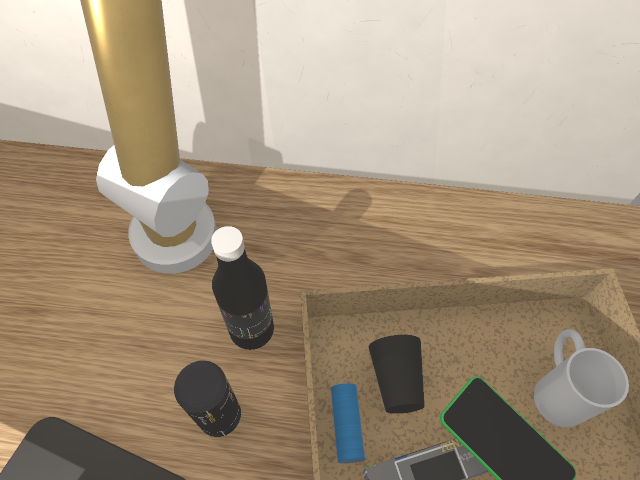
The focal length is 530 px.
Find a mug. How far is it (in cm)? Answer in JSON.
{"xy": [588, 379], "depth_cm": 63.8}
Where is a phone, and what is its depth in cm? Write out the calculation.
Location: (502, 436)
Edges: (485, 467), (528, 423)
Size in the image = sqrt((528 - 485)^2 + (467 - 423)^2) = 62 px
Real size ≈ 7.2 cm
Depth = focal length * real size / size in the image = 530 * 7.2 / 62 = 61.5 cm
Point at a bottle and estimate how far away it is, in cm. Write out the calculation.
Location: (241, 291)
Edges: (215, 297), (265, 278)
Size in the image = sqrt((265 - 215)^2 + (297 - 278)^2) = 53 px
Real size ≈ 5.8 cm
Depth = focal length * real size / size in the image = 530 * 5.8 / 53 = 58.0 cm
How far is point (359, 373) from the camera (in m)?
0.67
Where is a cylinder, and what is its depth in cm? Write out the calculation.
Location: (347, 423)
Edges: (344, 383), (351, 462)
Size in the image = sqrt((351 - 344)^2 + (462 - 383)^2) = 79 px
Real size ≈ 8.7 cm
Depth = focal length * real size / size in the image = 530 * 8.7 / 79 = 58.4 cm
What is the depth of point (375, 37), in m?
0.67
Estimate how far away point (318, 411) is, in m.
0.65
